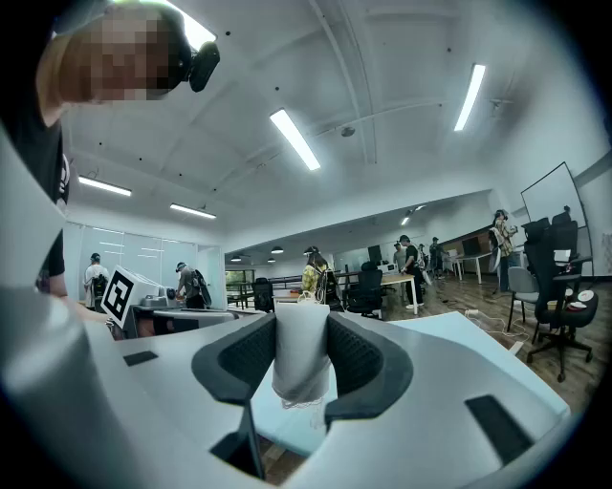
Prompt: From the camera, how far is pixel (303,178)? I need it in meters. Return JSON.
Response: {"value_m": 3.84}

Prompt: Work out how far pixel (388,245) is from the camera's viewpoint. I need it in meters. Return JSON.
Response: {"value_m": 5.07}

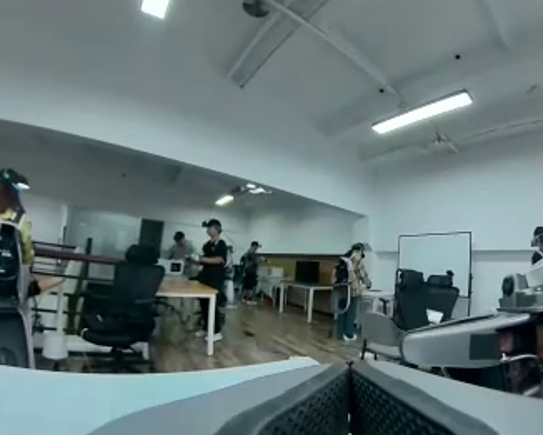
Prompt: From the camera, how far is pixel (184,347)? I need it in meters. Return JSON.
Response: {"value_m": 2.87}

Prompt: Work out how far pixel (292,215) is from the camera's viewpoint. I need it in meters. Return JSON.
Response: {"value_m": 6.31}

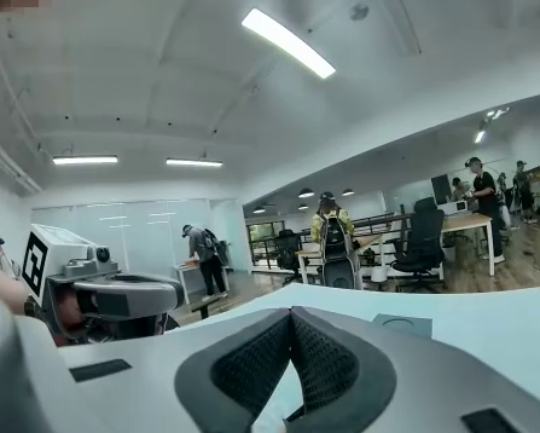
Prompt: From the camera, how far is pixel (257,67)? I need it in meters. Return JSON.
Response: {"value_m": 2.48}

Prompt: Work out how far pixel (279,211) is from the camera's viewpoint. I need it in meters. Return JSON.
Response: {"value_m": 6.45}

